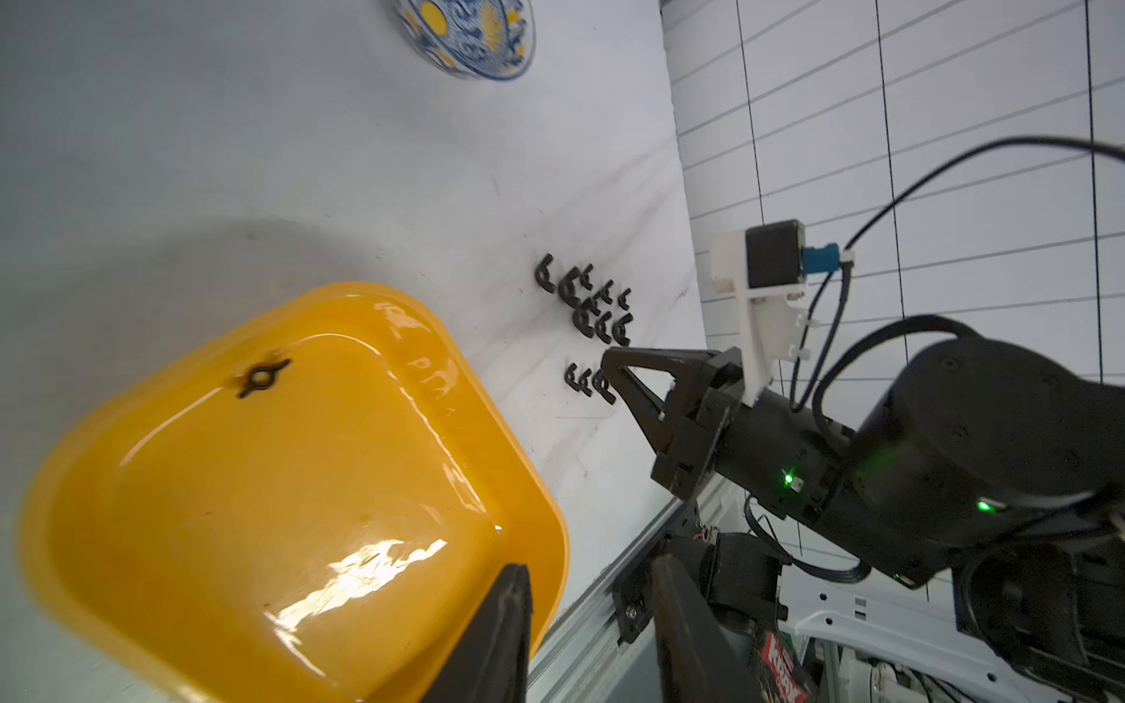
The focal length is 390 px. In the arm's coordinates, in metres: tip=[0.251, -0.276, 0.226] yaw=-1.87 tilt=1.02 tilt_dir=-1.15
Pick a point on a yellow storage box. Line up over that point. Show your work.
Yellow storage box: pixel (182, 536)
Where the gripper would land: (299, 478)
Error right in the image: about -0.045 m
Error up in the image: about -0.019 m
Image right, in the arm's axes = (cos(yaw), sin(yaw)) = (cos(-1.87), sin(-1.87)) = (-0.295, -0.956)
Image up, in the arm's axes = (-sin(yaw), cos(yaw)) = (0.956, -0.295)
Move = error right * image right + error up * image up = -0.045 * (-0.295, -0.956) + (-0.019) * (0.956, -0.295) = (-0.005, 0.049) m
New position = tip + move = (0.251, -0.276) + (-0.005, 0.049) = (0.246, -0.227) m
Distance to move = sqrt((-0.005)^2 + 0.049^2) = 0.049 m
Lined up already (within 0.02 m)? 0.049 >= 0.02, so no
